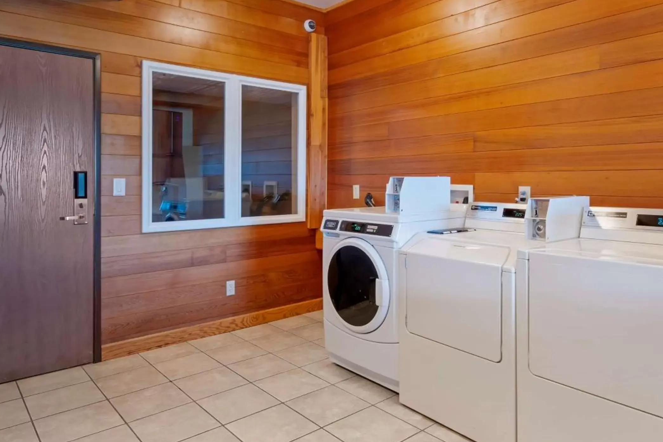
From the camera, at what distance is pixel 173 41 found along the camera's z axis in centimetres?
336

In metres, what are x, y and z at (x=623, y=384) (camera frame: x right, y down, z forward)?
(1.03, 0.58, 1.68)

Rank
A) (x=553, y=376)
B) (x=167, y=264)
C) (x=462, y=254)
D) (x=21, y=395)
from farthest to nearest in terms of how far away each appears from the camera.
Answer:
(x=167, y=264) > (x=21, y=395) > (x=462, y=254) > (x=553, y=376)

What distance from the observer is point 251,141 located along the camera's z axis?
3864 millimetres

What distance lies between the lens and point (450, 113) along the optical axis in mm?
3180

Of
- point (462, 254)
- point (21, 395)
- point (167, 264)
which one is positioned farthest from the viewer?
point (167, 264)

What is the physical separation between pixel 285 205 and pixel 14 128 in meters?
2.05

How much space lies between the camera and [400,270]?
253 cm

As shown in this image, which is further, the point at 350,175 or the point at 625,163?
the point at 350,175

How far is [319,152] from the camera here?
415cm

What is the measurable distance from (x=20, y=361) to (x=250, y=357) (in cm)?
138

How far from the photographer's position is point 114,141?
3.15 m

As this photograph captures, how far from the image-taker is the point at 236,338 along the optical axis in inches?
143

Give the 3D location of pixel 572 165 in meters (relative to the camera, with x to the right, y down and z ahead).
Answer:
(1.33, -0.31, 2.56)

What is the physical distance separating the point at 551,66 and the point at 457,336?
63.4 inches

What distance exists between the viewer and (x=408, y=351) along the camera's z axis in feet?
8.21

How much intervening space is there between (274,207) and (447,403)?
2285 mm

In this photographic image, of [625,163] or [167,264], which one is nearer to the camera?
[625,163]

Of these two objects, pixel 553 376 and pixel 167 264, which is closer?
pixel 553 376

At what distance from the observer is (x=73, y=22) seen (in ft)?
9.66

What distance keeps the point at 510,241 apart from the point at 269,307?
2.29m

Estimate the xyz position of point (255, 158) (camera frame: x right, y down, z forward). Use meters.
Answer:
(-0.63, -0.53, 3.91)

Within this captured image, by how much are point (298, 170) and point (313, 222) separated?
1.58 feet
